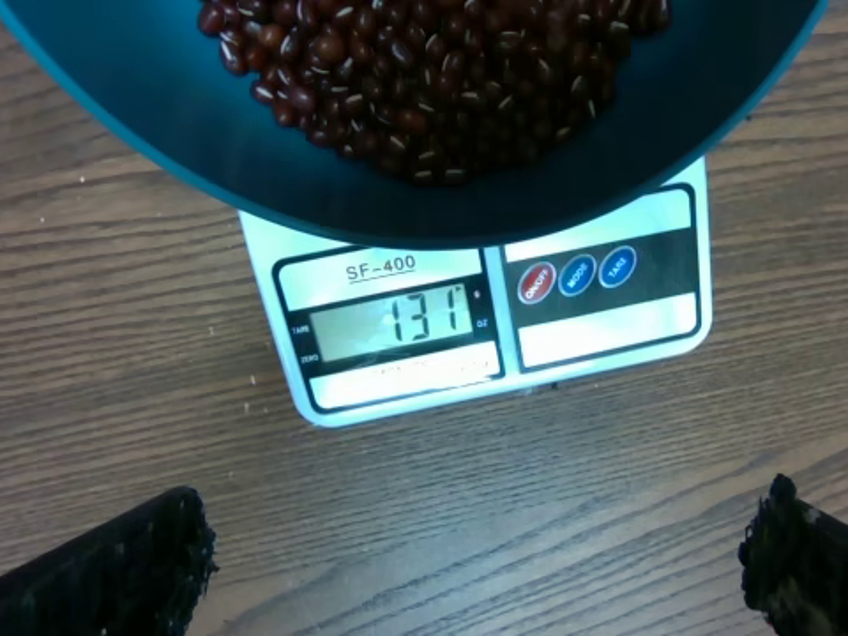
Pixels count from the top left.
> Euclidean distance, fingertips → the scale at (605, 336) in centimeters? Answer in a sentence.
Distance is 12.1 cm.
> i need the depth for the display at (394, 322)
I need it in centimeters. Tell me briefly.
Depth: 19.4 cm.
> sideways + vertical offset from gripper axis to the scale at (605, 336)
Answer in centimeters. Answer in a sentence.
Shift 4.1 cm to the right and 2.4 cm down.
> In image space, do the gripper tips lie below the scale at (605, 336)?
Yes.
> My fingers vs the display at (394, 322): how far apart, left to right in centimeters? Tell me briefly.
Close to 3.2 cm to the left.
